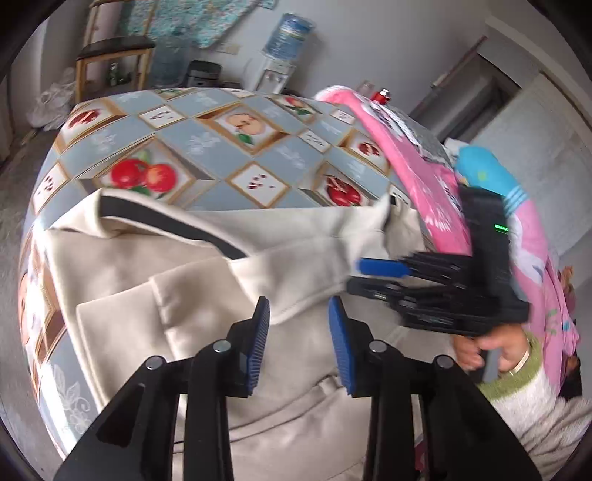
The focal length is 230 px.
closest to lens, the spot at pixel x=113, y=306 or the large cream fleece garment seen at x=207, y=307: The spot at pixel x=113, y=306
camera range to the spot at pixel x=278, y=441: 4.9 inches
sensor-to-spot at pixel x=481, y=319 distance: 4.6 inches
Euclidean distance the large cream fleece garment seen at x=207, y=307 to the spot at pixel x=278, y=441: 4.7 inches
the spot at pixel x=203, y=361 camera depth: 2.7 inches
